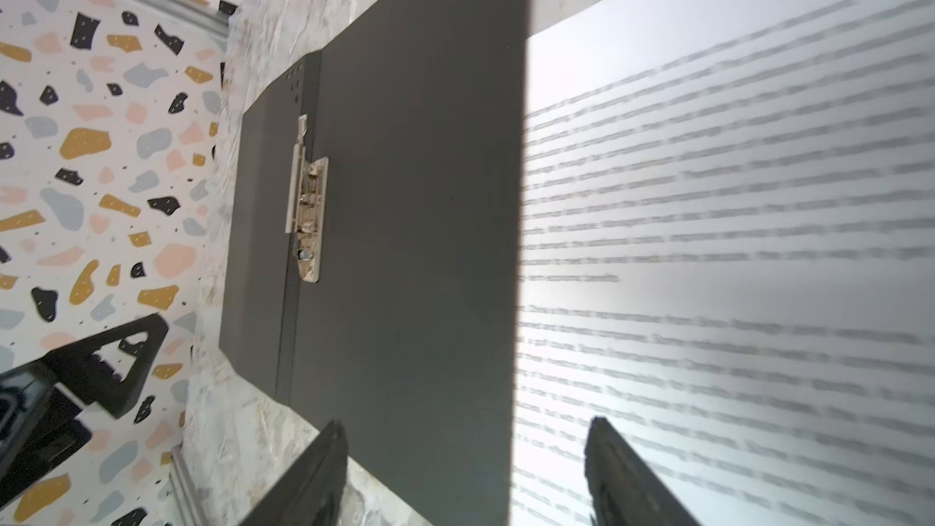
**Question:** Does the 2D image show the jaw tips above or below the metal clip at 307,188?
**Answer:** Below.

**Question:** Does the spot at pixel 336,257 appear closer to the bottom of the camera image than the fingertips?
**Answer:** No.

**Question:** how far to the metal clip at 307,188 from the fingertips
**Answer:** Around 27.4cm.

